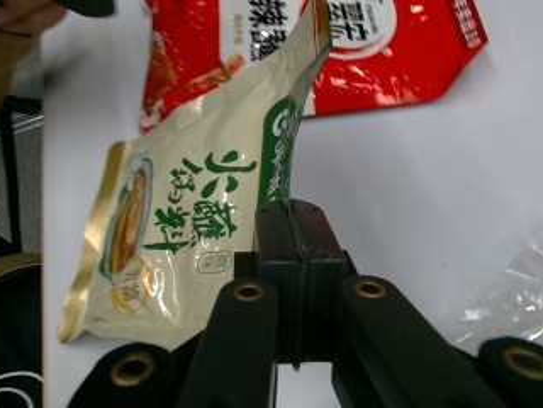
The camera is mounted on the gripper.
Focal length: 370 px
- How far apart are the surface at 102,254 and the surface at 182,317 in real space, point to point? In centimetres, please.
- 6.3 cm
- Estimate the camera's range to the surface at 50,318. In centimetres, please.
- 20.2 cm
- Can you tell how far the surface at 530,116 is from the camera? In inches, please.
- 8.1 in
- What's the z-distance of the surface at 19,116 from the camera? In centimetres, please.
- 121.6 cm
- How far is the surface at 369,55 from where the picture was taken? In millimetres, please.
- 231 mm
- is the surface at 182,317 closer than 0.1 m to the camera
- no
